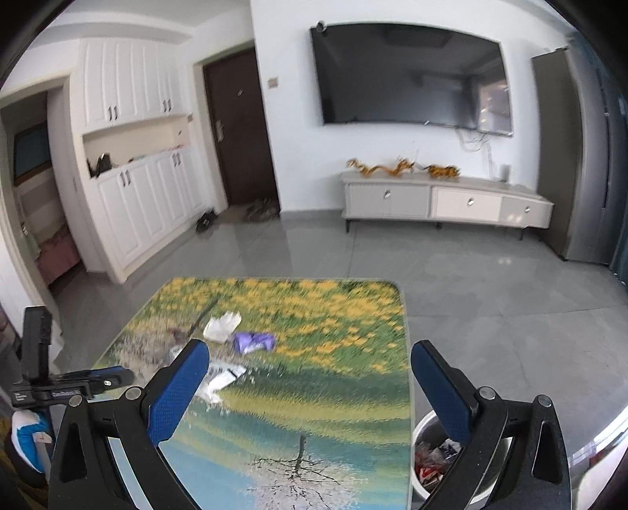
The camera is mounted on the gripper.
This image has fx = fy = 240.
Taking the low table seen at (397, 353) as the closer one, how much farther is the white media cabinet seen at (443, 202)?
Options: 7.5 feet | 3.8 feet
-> 3.8 feet
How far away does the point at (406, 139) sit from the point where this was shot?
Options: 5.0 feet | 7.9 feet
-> 5.0 feet
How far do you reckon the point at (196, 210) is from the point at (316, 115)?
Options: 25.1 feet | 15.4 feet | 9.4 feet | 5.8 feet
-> 5.8 feet
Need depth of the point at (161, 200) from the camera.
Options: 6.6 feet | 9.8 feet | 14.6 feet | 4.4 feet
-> 6.6 feet
